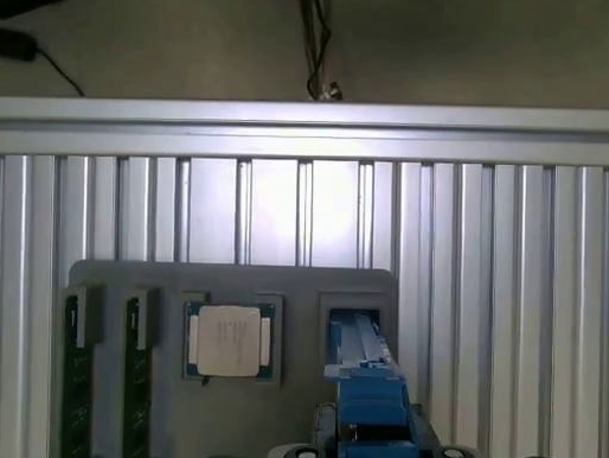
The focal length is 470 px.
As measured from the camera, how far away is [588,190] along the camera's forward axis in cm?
29.5

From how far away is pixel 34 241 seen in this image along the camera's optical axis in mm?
310

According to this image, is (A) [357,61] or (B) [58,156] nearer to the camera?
(B) [58,156]

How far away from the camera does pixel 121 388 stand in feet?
0.878

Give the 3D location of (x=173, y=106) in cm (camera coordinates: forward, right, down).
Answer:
(30.6, -8.4, -7.9)

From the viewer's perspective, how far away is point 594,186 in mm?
294

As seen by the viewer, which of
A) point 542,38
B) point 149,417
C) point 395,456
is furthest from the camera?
point 542,38

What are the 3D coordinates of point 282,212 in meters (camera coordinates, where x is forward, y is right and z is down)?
(0.303, -0.014, -0.010)

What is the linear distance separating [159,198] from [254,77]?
3.055ft

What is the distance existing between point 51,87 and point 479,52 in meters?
1.062

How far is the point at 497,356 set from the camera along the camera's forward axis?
293 millimetres

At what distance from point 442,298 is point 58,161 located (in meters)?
0.265

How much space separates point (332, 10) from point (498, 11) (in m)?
0.417

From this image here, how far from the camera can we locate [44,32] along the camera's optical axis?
3.885 feet

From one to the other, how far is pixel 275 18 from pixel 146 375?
3.516 feet

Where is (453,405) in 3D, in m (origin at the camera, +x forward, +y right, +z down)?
(0.293, 0.096, 0.114)

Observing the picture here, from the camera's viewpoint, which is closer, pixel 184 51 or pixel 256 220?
pixel 256 220

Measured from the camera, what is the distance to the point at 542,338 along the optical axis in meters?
0.292

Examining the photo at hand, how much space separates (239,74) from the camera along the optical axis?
116.9cm

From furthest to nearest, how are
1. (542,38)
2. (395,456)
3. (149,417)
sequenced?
(542,38)
(149,417)
(395,456)

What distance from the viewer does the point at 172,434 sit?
0.292 m

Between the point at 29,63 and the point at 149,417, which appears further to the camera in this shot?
the point at 29,63

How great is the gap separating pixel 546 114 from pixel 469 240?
0.318ft
